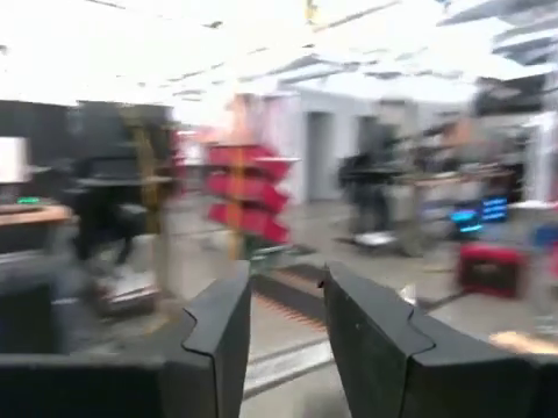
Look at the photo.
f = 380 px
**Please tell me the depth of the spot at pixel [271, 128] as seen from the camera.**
3.69 m

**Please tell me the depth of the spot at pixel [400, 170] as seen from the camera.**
3.90 m

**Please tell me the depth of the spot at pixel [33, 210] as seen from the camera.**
1.99 m

